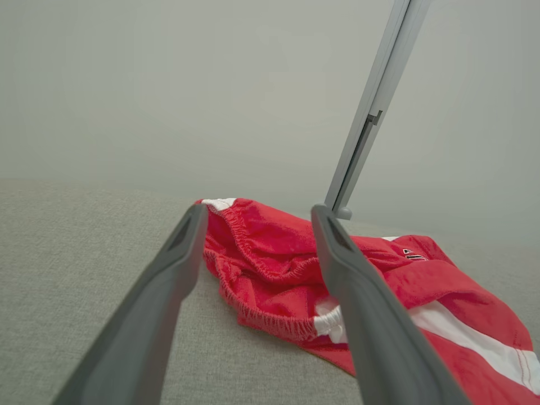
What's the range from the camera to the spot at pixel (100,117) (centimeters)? 60.9 cm
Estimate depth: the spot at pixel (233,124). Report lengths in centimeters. 62.5 cm
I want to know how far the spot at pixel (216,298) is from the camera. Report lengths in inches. 9.7 in
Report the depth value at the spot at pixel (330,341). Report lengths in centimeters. 22.1 cm
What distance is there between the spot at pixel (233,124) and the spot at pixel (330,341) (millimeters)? 516 mm
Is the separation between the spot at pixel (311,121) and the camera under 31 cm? no
